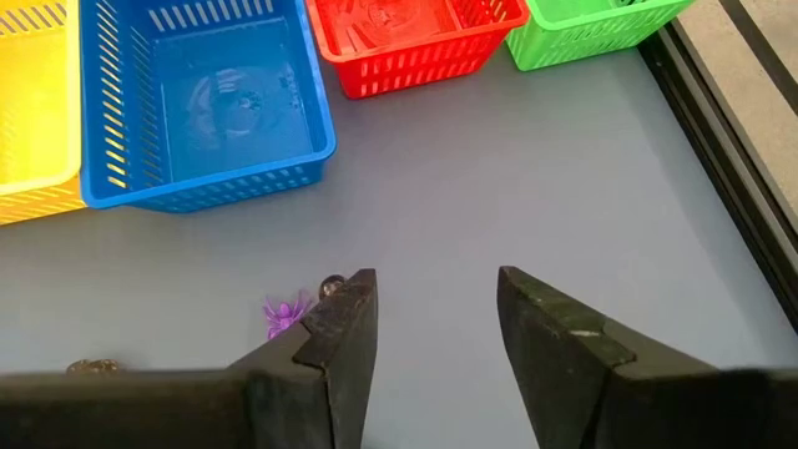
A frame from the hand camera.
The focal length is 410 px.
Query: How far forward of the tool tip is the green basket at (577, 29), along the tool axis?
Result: 15.3 cm
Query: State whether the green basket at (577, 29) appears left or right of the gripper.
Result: right
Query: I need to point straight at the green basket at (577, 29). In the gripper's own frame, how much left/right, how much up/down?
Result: right by 9.0 cm / up by 7.9 cm
